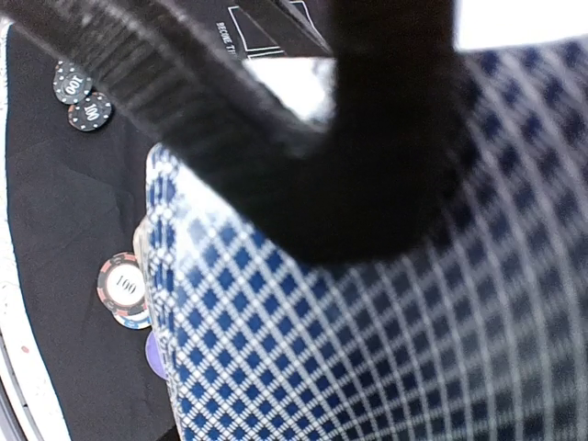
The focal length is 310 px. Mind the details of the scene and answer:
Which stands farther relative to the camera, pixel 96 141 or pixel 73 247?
pixel 96 141

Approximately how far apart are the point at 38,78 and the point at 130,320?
0.822 ft

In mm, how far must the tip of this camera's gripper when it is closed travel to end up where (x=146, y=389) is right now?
157

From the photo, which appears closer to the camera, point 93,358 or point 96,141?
point 93,358

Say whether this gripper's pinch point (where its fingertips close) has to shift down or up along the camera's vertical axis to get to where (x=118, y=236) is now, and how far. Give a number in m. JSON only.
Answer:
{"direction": "up", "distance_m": 0.039}

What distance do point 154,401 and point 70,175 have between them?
0.609 ft

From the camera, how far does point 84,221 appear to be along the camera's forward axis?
8.00 inches

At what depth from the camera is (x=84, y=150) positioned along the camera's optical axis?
0.707 feet

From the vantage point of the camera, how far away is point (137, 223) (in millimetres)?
216

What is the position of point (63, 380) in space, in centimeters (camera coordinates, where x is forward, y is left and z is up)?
(16.5, 17.1, -12.0)

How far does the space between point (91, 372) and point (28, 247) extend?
10.7 cm

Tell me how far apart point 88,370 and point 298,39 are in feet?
0.79

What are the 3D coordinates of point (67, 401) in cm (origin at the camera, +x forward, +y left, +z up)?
(16.1, 16.9, -13.6)

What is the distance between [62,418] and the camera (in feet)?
0.51

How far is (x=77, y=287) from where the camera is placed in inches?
7.44

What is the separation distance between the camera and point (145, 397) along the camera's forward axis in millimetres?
181

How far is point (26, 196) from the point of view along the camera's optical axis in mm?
190

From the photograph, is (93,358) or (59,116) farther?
(59,116)

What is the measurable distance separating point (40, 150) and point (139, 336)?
0.18m

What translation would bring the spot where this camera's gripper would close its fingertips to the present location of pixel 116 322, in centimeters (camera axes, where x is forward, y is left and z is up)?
(9.9, 13.1, -2.2)

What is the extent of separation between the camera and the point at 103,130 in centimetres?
22.5

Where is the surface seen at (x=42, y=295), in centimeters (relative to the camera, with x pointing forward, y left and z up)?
(17.7, 19.0, -5.8)

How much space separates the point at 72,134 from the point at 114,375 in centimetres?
19.7

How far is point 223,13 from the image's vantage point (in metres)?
0.29
